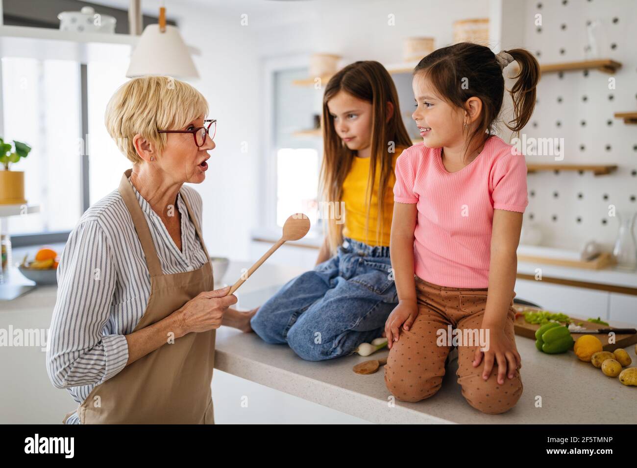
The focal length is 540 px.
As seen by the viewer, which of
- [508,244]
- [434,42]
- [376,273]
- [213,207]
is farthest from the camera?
[213,207]

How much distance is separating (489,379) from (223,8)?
3.78 metres

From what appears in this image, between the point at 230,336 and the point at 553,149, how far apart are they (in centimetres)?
239

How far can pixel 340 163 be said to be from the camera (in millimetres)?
1606

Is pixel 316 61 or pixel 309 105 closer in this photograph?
pixel 316 61

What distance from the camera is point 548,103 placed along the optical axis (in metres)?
3.07

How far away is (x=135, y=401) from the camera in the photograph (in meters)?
1.15

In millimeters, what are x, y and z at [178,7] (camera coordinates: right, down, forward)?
(-1023, -1651, 3955)

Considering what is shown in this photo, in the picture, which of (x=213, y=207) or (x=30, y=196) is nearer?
(x=30, y=196)

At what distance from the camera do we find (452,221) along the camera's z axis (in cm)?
112

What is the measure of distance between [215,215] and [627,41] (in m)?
3.01

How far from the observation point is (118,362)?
1.09 meters

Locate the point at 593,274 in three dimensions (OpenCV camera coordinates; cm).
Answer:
(134, 20, 263)

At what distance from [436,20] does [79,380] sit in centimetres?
321

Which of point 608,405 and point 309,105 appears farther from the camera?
point 309,105

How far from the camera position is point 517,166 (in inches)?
41.2

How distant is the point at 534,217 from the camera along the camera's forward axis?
3186mm

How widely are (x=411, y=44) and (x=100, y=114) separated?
2.16m

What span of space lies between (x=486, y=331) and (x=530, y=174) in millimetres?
2381

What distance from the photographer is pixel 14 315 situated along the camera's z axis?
1675 mm

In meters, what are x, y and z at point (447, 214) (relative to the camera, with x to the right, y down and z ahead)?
(0.27, -0.04, 1.13)

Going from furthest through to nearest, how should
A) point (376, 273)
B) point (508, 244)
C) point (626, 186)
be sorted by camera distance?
point (626, 186)
point (376, 273)
point (508, 244)

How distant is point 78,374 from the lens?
1.06 meters
